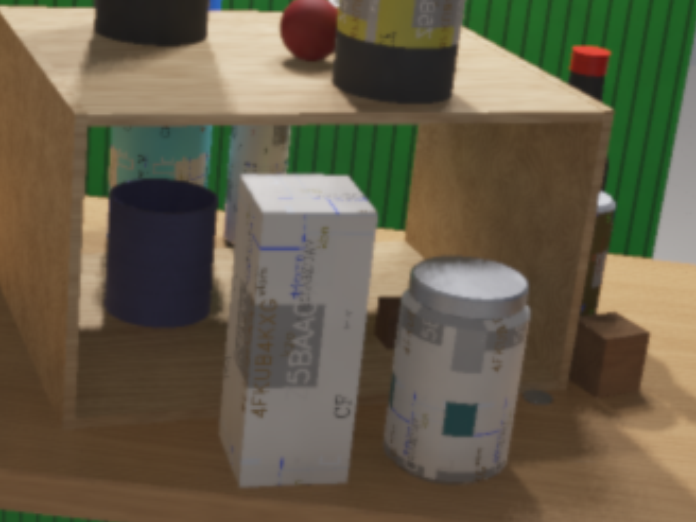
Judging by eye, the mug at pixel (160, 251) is one hundred sixteen centimetres from the camera.
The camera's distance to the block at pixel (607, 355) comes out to one hundred fifteen centimetres.
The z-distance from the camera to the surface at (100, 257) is one hundred thirty-one centimetres.
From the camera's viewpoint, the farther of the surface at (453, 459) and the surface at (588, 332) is the surface at (588, 332).
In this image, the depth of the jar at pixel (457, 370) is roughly ninety-eight centimetres.
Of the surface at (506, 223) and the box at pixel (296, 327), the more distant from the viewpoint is the surface at (506, 223).
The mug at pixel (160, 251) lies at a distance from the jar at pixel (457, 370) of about twenty-nine centimetres.
